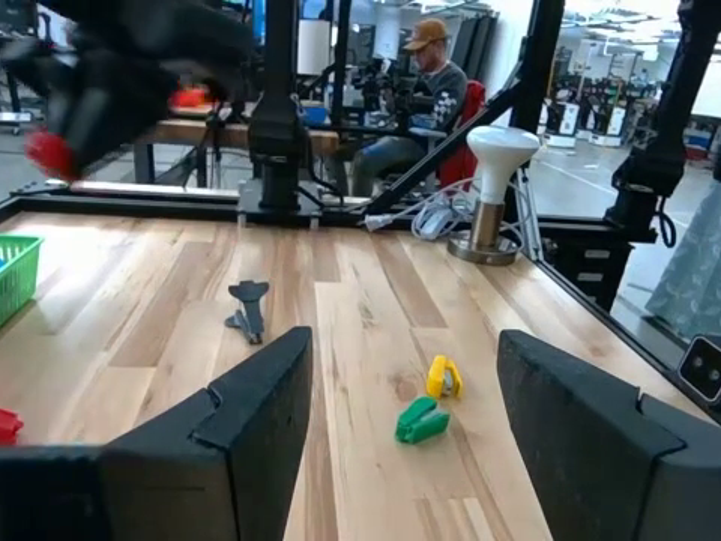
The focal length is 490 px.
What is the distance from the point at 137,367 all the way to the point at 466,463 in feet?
0.857

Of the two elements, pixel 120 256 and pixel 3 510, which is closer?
pixel 3 510

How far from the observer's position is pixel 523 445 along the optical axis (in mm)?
92

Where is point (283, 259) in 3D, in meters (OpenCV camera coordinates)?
(-0.097, -0.014, 0.611)

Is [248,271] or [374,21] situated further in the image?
[374,21]

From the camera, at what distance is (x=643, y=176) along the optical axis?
86.6 cm

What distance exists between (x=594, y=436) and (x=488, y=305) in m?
0.483

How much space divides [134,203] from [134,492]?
0.762 meters

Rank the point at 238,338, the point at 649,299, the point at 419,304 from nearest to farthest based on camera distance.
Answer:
1. the point at 238,338
2. the point at 419,304
3. the point at 649,299

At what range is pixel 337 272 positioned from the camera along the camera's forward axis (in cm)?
58.6

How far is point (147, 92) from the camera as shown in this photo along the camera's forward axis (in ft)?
1.041

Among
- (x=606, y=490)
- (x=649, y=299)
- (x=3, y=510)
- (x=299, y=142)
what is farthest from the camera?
(x=649, y=299)

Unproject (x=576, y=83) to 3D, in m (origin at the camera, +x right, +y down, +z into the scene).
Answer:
(1.645, -1.427, 3.697)

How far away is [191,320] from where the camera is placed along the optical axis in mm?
457

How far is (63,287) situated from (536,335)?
0.482m

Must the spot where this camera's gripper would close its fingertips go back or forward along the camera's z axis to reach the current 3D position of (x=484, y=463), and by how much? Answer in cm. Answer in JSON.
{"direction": "forward", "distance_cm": 21.1}

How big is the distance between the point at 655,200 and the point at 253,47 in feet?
2.762

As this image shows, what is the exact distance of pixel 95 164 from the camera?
1.042 ft

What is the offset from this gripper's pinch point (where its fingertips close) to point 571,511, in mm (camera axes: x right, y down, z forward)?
(23, 18, -33)

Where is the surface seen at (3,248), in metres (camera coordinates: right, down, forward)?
(-0.338, -0.021, 0.460)

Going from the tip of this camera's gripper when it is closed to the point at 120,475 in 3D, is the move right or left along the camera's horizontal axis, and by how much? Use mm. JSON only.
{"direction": "left", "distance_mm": 30}

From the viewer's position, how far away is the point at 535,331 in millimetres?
490

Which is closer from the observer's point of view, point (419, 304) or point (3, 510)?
point (3, 510)

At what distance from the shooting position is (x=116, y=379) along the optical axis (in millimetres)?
370

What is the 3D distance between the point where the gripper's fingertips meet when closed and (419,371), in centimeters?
31.3

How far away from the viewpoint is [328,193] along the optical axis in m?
0.802

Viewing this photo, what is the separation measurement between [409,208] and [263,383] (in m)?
0.673
